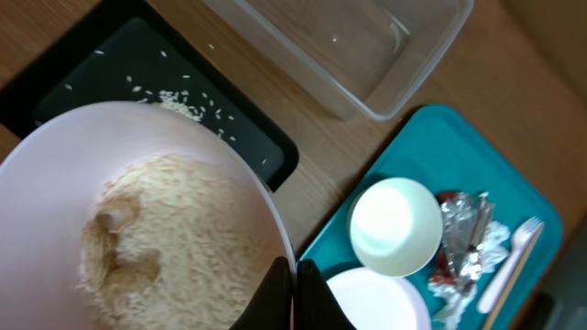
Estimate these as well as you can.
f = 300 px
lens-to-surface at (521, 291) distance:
17.1 inches
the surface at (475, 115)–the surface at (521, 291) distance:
10.6 inches
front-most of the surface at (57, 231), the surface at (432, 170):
the surface at (57, 231)
